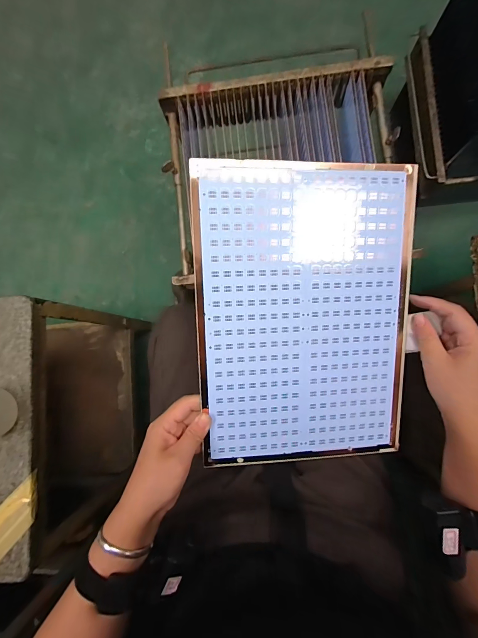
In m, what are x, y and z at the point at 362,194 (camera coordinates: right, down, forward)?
(0.126, -0.127, 0.304)

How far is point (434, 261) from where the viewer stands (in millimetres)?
913

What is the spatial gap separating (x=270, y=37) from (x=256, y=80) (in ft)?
2.524

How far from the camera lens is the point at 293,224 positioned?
0.975 ft

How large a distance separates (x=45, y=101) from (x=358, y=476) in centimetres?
146.7

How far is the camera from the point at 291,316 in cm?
31.2

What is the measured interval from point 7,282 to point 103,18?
1.022 metres

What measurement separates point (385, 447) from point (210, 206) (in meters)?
0.337

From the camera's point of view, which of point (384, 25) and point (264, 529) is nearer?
point (264, 529)

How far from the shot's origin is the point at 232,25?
1046 millimetres

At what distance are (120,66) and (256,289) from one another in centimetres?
120.0

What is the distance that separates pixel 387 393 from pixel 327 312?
12.1cm

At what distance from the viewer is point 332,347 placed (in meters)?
0.324

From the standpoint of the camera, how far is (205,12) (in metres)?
1.054

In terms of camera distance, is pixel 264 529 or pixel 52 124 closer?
pixel 264 529

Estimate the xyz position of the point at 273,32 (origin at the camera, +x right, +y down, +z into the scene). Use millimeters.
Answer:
(119, -995, 1041)

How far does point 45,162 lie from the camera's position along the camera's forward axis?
103.4 centimetres

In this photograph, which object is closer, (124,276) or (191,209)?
(191,209)

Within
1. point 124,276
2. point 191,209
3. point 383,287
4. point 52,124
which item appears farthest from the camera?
point 52,124

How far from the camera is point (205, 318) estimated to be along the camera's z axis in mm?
301

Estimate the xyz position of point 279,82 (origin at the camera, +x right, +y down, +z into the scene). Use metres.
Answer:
(0.071, -0.412, 0.522)

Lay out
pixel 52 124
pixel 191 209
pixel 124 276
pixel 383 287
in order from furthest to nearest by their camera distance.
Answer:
pixel 52 124
pixel 124 276
pixel 383 287
pixel 191 209

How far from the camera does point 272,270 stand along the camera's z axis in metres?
0.302
